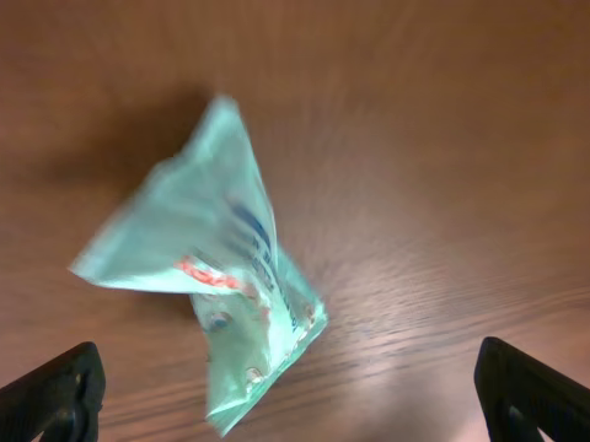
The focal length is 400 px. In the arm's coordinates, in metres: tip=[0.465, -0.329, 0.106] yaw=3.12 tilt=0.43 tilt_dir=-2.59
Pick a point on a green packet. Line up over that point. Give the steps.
Green packet: pixel (188, 240)
Spot straight below the gripper: (236, 283)
Gap right in the image ≈ -0.015 m
Gap up in the image ≈ 0.016 m
Image right, in the arm's axes = (cos(yaw), sin(yaw)) = (cos(3.12), sin(3.12)) = (-1.000, 0.022)
Image up, in the arm's axes = (-sin(yaw), cos(yaw)) = (-0.022, -1.000)
Move = gap right × image right + gap up × image up = -0.015 × (-1.000, 0.022) + 0.016 × (-0.022, -1.000) = (0.015, -0.016) m
Target = tip + move = (0.465, -0.329) + (0.015, -0.016) = (0.480, -0.345) m
Distance to move = √(0.015² + (-0.016)²) = 0.022 m
Lined up already (within 0.02 m)? 0.022 ≥ 0.02, so no
